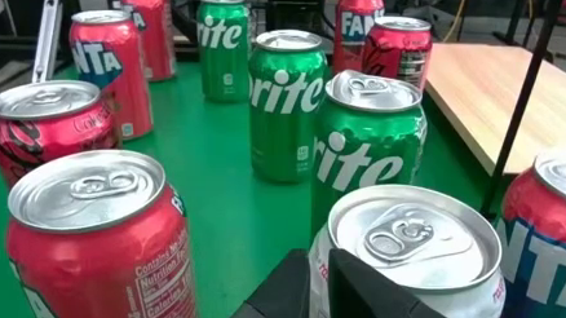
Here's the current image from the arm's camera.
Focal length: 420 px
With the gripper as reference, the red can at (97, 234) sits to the left.
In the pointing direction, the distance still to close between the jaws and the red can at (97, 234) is 4 cm.
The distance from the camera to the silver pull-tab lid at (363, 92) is 25 cm.
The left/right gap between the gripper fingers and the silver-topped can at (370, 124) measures 4 cm right.
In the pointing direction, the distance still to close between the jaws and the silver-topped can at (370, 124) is 14 cm.
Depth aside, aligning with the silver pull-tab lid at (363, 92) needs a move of 3 cm right and 3 cm up.
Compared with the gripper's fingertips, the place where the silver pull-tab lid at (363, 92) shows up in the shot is higher.
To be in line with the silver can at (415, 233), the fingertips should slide 3 cm right.
